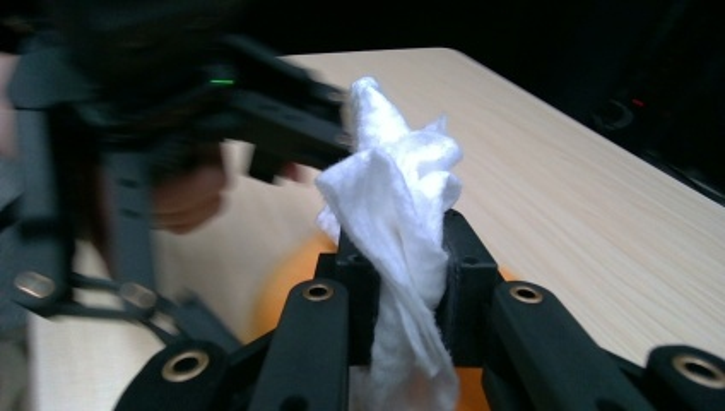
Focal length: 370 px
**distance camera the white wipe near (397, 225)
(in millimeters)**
78 mm.

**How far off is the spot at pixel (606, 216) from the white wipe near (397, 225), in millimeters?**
361 mm.

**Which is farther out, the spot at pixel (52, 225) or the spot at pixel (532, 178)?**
The spot at pixel (532, 178).

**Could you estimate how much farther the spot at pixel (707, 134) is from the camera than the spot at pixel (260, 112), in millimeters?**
1282 mm.

